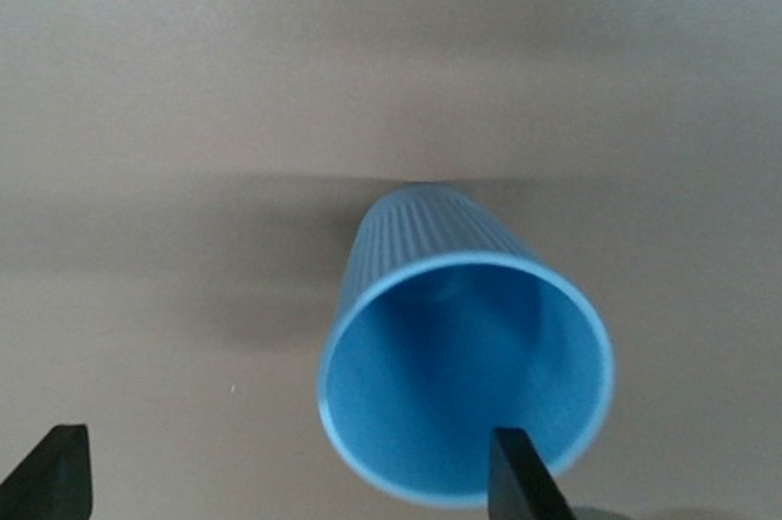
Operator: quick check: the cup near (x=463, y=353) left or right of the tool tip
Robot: Right!
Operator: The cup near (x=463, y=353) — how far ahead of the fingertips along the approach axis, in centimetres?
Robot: I'd say 9.3 cm.
